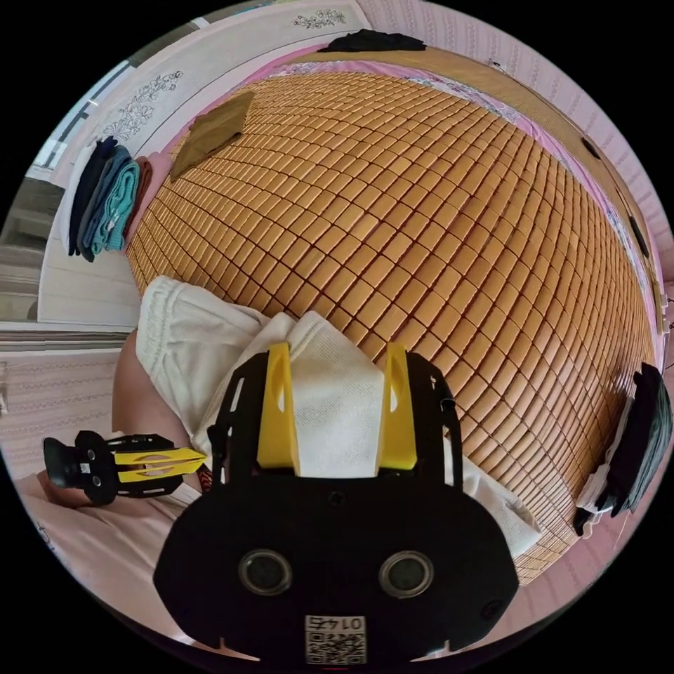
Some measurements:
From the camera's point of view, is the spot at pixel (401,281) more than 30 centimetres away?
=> no
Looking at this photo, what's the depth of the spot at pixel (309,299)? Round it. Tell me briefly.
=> The z-distance from the camera to the spot at pixel (309,299) is 20 centimetres.
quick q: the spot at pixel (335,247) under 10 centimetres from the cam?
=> no
